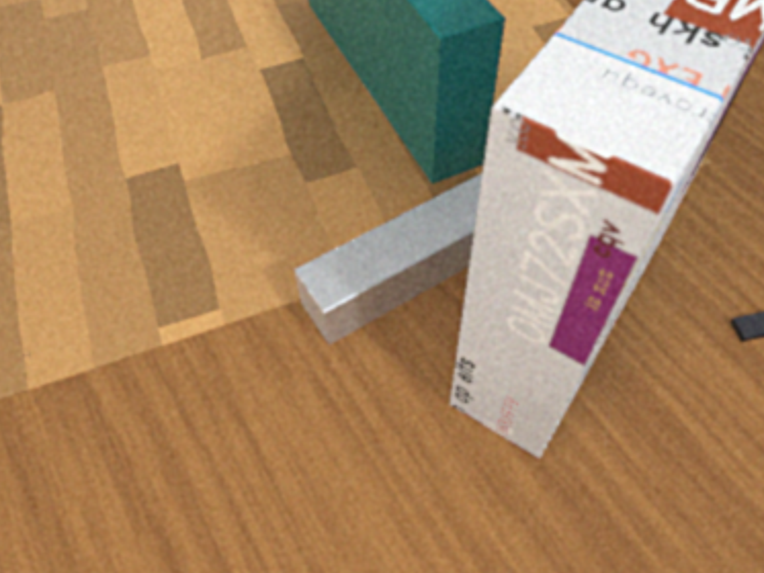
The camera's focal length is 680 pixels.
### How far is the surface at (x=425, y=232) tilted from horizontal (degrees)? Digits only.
0

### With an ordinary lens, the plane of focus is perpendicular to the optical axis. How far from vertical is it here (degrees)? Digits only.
58

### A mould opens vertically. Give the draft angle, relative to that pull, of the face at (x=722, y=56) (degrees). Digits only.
90

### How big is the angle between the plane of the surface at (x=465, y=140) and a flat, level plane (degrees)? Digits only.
90

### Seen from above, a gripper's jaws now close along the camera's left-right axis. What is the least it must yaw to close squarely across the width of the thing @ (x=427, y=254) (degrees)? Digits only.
60

